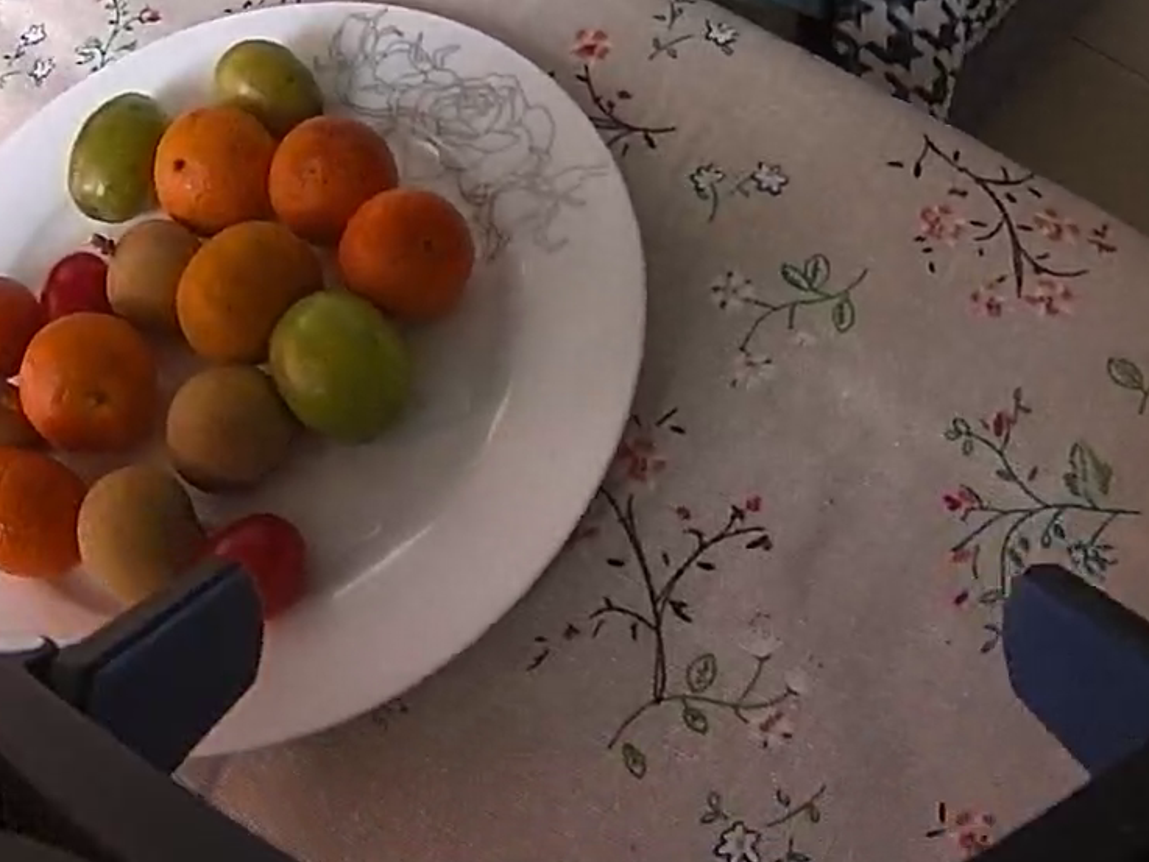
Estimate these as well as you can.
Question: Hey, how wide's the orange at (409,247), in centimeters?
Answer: 3.0 cm

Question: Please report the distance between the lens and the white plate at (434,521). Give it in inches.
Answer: 9.3 in

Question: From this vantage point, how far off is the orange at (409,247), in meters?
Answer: 0.249 m

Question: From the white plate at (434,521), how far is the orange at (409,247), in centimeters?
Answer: 5.9 cm

